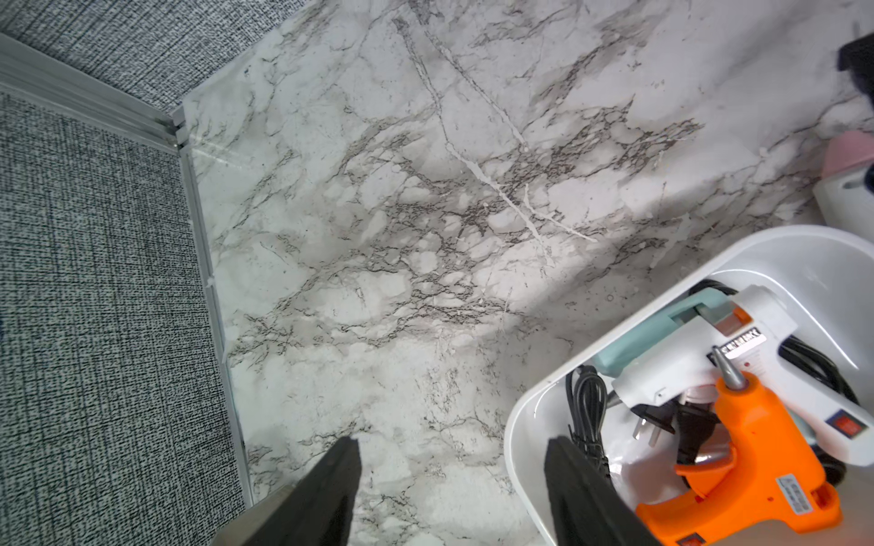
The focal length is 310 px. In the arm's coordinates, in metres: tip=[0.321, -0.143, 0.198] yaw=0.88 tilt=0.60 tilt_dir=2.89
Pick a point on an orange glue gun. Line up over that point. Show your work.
Orange glue gun: at (766, 482)
Where the gripper would land: (505, 352)
Offset right in the image ~ 0.151 m
Offset up in the image ~ -0.053 m
Image right, in the arm's axes = (cos(yaw), sin(yaw)) = (cos(0.88), sin(0.88)) = (0.637, 0.771)
Image up, in the arm's axes = (-sin(yaw), cos(yaw)) = (-0.771, 0.637)
Move = offset right * image right + offset up * image up = 0.151 * (0.637, 0.771) + (-0.053) * (-0.771, 0.637) = (0.137, 0.083) m
Target = tip + move = (0.321, -0.143) + (0.137, 0.083) = (0.458, -0.060) m
Distance to move = sqrt(0.137**2 + 0.083**2) = 0.160 m
Lined up to begin with (within 0.02 m)? 0.160 >= 0.02, so no
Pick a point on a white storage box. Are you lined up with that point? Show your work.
White storage box: at (793, 255)
Where the gripper would land: (505, 352)
Offset right in the image ~ 0.180 m
Offset up in the image ~ 0.071 m
Image right, in the arm's axes = (cos(yaw), sin(yaw)) = (cos(0.88), sin(0.88)) = (0.637, 0.771)
Image up, in the arm's axes = (-sin(yaw), cos(yaw)) = (-0.771, 0.637)
Move = offset right * image right + offset up * image up = 0.180 * (0.637, 0.771) + 0.071 * (-0.771, 0.637) = (0.060, 0.184) m
Target = tip + move = (0.321, -0.143) + (0.060, 0.184) = (0.381, 0.041) m
Distance to move = sqrt(0.060**2 + 0.184**2) = 0.194 m
Lined up (within 0.02 m)? 0.194 >= 0.02, so no
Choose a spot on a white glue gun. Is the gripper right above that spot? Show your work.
White glue gun: at (748, 328)
Where the gripper would land: (505, 352)
Offset right in the image ~ 0.143 m
Offset up in the image ~ 0.029 m
Image right, in the arm's axes = (cos(yaw), sin(yaw)) = (cos(0.88), sin(0.88)) = (0.637, 0.771)
Image up, in the arm's axes = (-sin(yaw), cos(yaw)) = (-0.771, 0.637)
Move = offset right * image right + offset up * image up = 0.143 * (0.637, 0.771) + 0.029 * (-0.771, 0.637) = (0.069, 0.129) m
Target = tip + move = (0.321, -0.143) + (0.069, 0.129) = (0.390, -0.014) m
Distance to move = sqrt(0.069**2 + 0.129**2) = 0.146 m
Lined up (within 0.02 m)? 0.146 >= 0.02, so no
